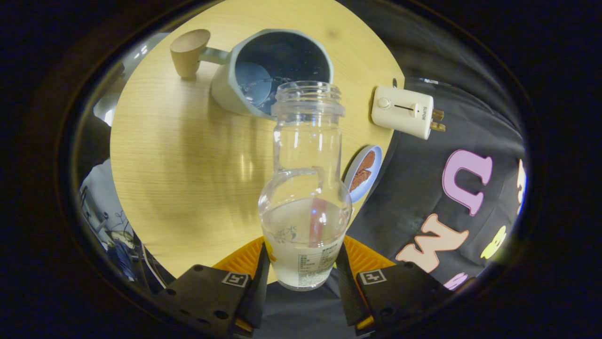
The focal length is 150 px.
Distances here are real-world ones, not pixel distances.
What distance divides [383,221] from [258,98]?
31.84 inches

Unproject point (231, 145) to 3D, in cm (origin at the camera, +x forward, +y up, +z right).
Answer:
(18.6, 4.6, -9.8)

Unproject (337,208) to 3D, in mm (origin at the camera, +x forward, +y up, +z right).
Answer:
(88, -22, 19)

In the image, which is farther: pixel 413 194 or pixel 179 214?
pixel 413 194

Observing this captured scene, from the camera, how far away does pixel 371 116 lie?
0.370m

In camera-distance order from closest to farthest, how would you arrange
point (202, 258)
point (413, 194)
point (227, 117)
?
point (227, 117), point (202, 258), point (413, 194)

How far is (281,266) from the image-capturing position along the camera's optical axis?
10.1cm

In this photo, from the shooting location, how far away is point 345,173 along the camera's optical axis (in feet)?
1.291

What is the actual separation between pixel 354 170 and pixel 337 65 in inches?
10.90

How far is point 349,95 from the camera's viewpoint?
0.283m

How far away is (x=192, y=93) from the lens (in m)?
0.122

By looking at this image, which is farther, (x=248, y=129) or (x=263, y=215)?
(x=248, y=129)

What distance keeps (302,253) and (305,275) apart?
38mm

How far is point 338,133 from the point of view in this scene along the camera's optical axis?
0.275 ft

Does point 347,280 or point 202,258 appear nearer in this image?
point 347,280

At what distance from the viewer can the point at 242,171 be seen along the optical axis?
8.36 inches

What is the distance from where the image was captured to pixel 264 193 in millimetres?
95

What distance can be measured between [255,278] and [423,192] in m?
0.780

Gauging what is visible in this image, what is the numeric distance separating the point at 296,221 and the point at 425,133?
0.366 meters

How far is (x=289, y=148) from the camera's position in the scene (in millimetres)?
81

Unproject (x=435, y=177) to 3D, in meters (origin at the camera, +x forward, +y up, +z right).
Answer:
(0.533, -0.009, 0.620)

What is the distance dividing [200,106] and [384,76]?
48.9 cm

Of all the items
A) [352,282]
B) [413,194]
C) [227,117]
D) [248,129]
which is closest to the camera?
[352,282]
